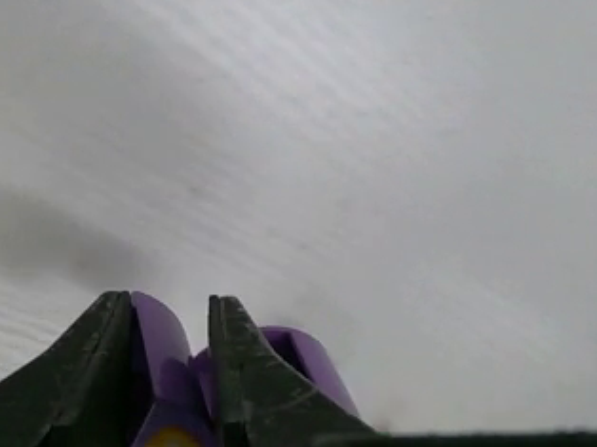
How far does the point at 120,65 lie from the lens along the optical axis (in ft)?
0.698

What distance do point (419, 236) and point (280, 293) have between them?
0.057 meters

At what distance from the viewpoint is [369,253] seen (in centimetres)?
27.4

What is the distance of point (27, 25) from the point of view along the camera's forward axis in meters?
0.197

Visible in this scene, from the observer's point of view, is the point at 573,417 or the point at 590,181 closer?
the point at 590,181

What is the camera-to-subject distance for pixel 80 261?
0.738ft

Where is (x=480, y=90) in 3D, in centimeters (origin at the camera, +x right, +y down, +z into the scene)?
(6.3, -4.7, 27.4)

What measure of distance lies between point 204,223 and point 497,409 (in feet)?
0.542

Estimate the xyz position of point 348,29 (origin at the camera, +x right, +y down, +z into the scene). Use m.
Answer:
(0.015, -0.062, 0.243)

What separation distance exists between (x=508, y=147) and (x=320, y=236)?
0.081m

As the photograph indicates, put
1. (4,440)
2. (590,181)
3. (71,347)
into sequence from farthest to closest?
(590,181) > (71,347) > (4,440)

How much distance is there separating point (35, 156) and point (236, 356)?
0.128 m

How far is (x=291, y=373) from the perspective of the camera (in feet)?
0.326

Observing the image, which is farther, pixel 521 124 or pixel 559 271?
pixel 559 271

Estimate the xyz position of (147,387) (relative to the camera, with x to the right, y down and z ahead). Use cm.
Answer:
(-2.7, 2.9, 12.8)

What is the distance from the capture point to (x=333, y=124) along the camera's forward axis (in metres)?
0.251

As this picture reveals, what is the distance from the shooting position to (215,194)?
239mm

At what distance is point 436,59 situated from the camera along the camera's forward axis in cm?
26.2

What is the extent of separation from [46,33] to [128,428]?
12.2 cm

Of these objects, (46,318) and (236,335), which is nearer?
(236,335)

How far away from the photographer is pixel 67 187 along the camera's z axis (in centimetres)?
21.6

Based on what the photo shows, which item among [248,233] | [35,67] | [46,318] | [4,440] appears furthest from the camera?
[248,233]

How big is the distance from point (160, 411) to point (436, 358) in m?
0.196
